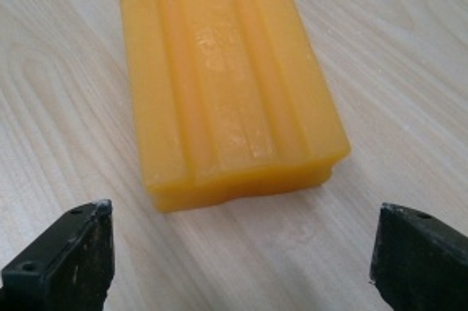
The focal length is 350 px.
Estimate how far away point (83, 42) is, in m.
0.175
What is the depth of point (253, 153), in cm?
12.0
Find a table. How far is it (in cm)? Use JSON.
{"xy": [433, 97], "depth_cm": 16.1}
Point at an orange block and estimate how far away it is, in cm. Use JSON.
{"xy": [230, 97], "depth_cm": 12.8}
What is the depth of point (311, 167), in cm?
12.3
